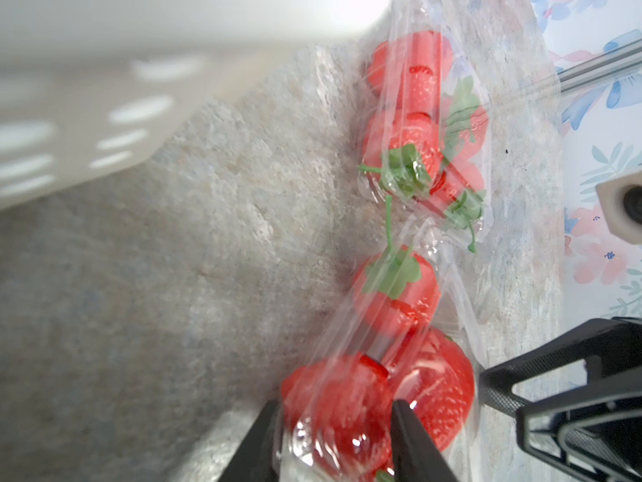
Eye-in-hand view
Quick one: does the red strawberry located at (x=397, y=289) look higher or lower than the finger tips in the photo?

higher

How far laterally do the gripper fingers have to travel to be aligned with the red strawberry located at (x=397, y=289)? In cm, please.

right: 2.5 cm

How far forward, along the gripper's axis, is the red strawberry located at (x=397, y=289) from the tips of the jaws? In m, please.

approx. 0.040 m

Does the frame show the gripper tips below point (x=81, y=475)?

no

